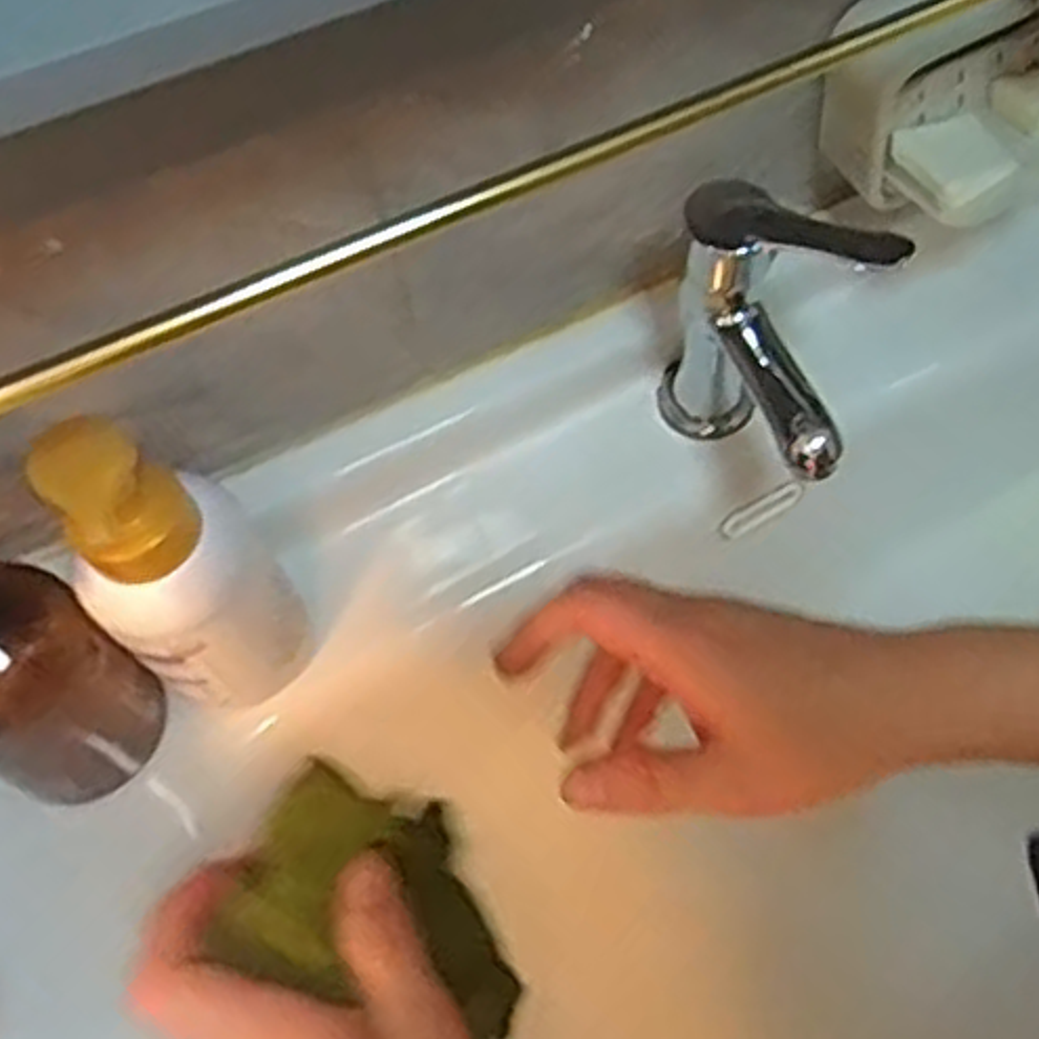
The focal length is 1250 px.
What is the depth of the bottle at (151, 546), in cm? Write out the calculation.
Edge pixels: (40, 435), (289, 683)
Physical size ~ 15.0 cm
Size in the image = sqrt((289 - 40)**2 + (683 - 435)**2) = 351 px
Distance from the camera = focal length * physical size / size in the image = 1250 * 15.0 / 351 = 53.4 cm
